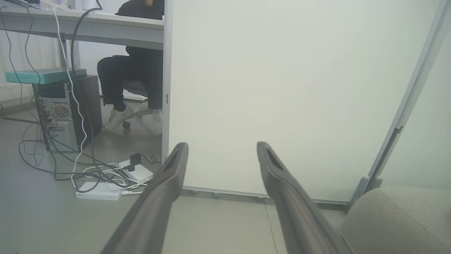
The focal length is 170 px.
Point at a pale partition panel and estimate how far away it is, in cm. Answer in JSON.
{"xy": [281, 88], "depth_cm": 67.0}
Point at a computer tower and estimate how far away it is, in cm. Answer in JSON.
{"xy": [63, 112], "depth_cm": 101.1}
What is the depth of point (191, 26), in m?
0.589
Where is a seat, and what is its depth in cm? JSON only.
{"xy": [395, 218], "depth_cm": 45.8}
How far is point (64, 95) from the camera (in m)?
0.981
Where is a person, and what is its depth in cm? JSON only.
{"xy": [134, 70], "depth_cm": 130.5}
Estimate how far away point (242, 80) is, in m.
0.657
